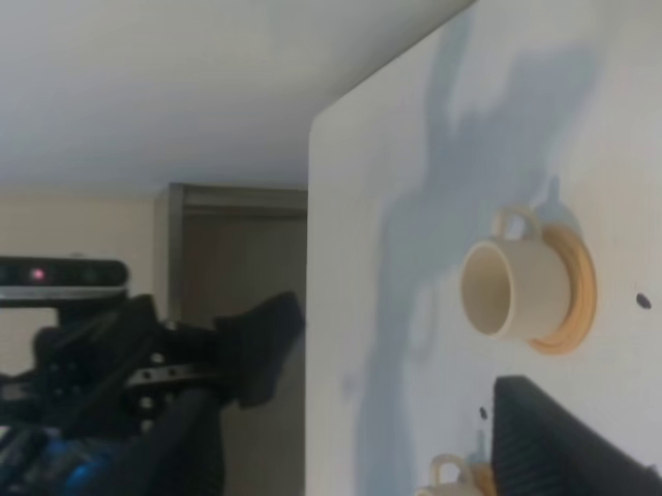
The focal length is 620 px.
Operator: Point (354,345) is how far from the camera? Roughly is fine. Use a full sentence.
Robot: Point (354,345) lies at roughly 24 inches from the camera.
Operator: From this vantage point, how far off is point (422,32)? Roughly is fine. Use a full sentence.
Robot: The estimated depth of point (422,32) from the camera is 21 inches.
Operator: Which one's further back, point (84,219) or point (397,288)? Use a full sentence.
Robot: For point (84,219) versus point (397,288), the deeper object is point (84,219).
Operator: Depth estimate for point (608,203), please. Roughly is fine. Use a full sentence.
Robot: The camera depth at point (608,203) is 12 inches.
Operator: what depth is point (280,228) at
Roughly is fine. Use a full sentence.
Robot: The z-distance from the camera to point (280,228) is 41 inches.
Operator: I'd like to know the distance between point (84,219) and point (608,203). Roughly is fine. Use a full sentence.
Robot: In the real scene, point (84,219) and point (608,203) are separated by 36 inches, point to point.
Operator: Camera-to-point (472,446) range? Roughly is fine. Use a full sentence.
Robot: From the look of it, point (472,446) is 17 inches from the camera.
